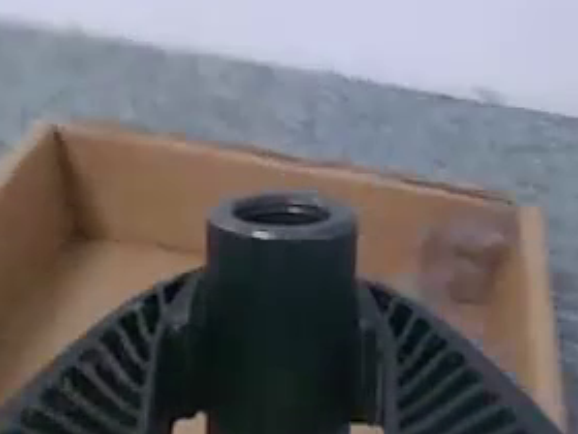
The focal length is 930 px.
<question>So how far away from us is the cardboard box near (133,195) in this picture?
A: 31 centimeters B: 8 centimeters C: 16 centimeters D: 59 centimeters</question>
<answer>A</answer>
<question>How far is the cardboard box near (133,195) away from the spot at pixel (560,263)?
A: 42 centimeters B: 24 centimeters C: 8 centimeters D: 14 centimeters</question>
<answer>D</answer>
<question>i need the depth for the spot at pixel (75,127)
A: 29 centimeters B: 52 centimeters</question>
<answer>A</answer>
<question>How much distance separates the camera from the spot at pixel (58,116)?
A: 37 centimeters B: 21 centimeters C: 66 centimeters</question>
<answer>A</answer>
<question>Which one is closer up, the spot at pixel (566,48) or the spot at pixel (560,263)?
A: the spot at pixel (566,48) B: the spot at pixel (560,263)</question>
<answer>B</answer>
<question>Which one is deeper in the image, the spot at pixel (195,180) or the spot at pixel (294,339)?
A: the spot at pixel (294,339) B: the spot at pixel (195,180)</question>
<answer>B</answer>
